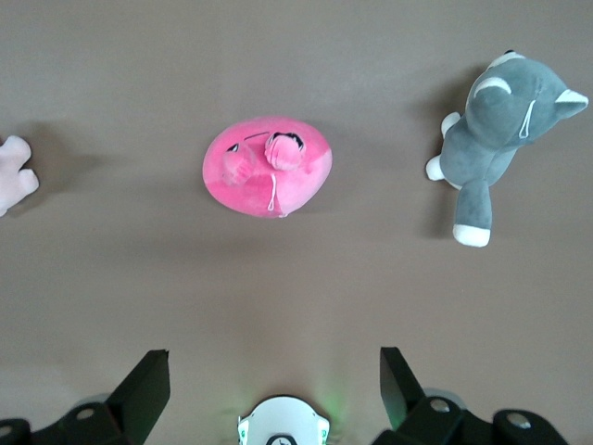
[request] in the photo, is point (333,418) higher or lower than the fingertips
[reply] Lower.
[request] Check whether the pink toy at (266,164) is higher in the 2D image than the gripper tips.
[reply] Yes.
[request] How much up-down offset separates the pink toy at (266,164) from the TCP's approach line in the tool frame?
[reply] Up by 10.1 cm.
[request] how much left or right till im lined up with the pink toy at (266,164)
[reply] Left by 2.7 cm.
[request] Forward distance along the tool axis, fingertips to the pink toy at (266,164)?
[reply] 30.7 cm.
